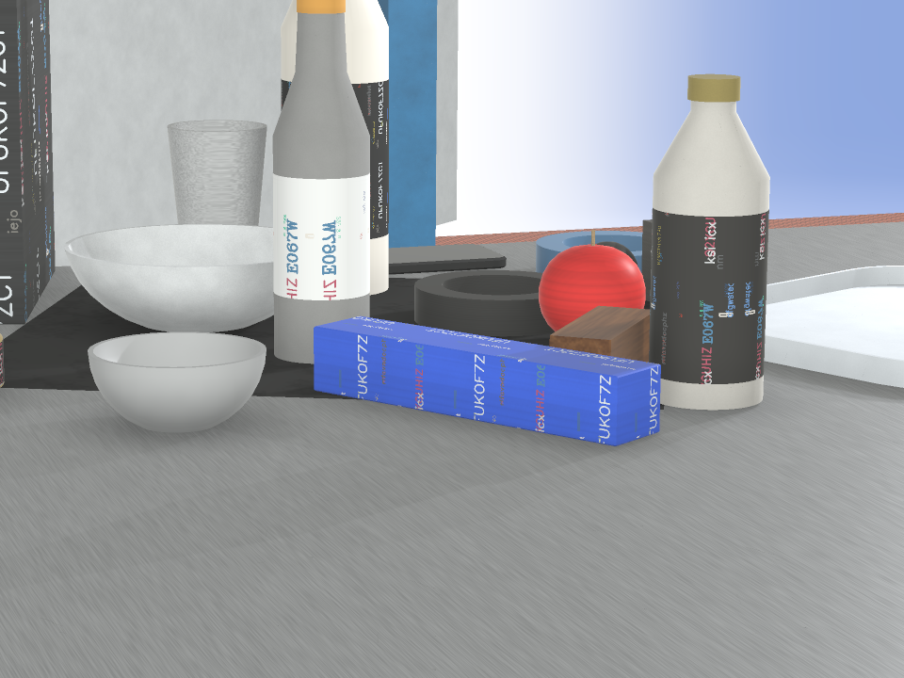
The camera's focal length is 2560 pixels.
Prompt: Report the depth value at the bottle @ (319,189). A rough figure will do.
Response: roughly 1.6 meters

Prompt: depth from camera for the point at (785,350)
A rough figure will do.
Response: roughly 1.6 meters

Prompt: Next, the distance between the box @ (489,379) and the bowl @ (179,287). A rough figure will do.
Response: roughly 0.3 meters

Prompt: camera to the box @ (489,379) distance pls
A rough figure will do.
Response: roughly 1.4 meters

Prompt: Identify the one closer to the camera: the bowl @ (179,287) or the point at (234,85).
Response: the bowl @ (179,287)

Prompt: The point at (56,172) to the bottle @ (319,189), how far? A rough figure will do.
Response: roughly 3.9 meters

